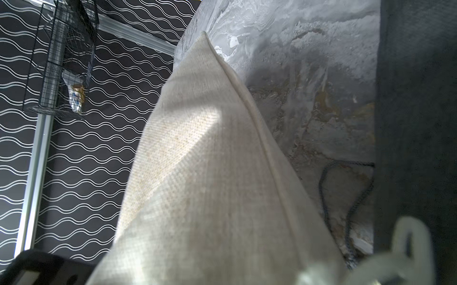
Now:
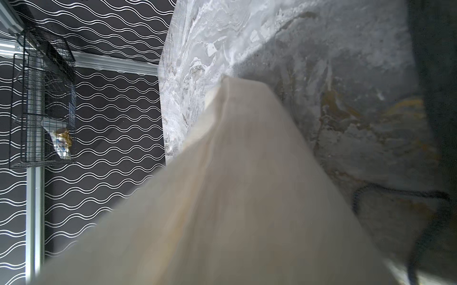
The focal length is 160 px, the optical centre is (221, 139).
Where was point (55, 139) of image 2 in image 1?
[71, 92]
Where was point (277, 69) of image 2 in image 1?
[287, 69]
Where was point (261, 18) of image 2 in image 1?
[283, 25]
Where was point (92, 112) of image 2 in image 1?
[106, 76]
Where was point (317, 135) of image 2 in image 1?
[307, 123]
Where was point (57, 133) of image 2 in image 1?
[73, 87]
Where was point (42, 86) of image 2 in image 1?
[64, 40]
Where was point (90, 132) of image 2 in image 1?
[100, 95]
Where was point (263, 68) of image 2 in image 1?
[276, 66]
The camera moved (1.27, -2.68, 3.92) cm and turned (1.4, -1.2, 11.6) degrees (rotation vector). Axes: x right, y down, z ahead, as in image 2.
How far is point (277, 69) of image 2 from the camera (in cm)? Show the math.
In image 1: (287, 69)
Lens distortion: small, but non-square pixels can throw off triangulation
Depth ≈ 15.9 cm
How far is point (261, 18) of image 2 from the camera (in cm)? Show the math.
In image 1: (283, 25)
Lens distortion: small, but non-square pixels can throw off triangulation
Depth ≈ 17.4 cm
